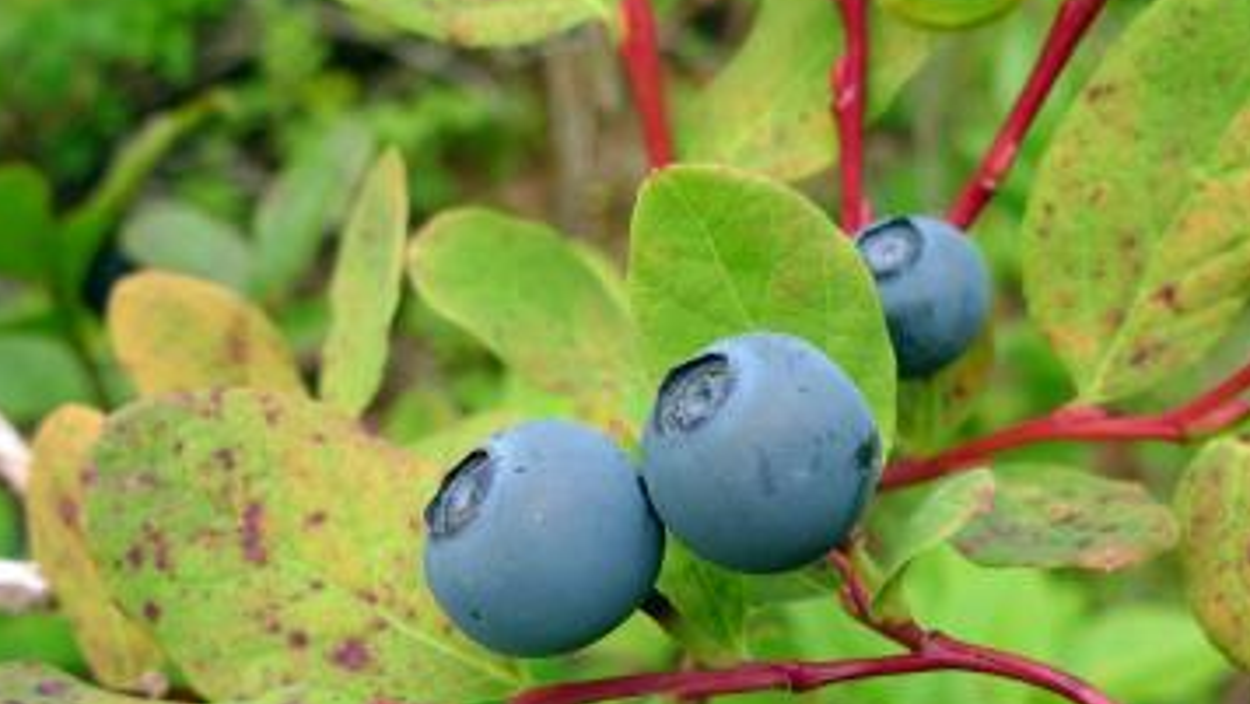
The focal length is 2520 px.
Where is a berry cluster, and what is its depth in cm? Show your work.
Position in the image: (695, 471)
Edge pixels: (449, 611), (989, 288)
Size in the image = sqrt((989 - 449)^2 + (611 - 288)^2) = 629 px
Real size ≈ 2.2 cm
Depth = focal length * real size / size in the image = 2520 * 2.2 / 629 = 8.8 cm
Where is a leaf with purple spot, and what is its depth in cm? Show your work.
Position in the image: (278, 551)
Edge pixels: (99, 443), (509, 688)
Size in the image = sqrt((509 - 99)^2 + (688 - 443)^2) = 478 px
Real size ≈ 1.9 cm
Depth = focal length * real size / size in the image = 2520 * 1.9 / 478 = 10.0 cm
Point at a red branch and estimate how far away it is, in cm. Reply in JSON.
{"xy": [1122, 425], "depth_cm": 10.8}
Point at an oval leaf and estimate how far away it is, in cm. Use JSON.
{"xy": [1202, 155], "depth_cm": 10.5}
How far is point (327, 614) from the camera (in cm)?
9.8
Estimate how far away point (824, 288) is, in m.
0.092
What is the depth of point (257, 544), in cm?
9.9
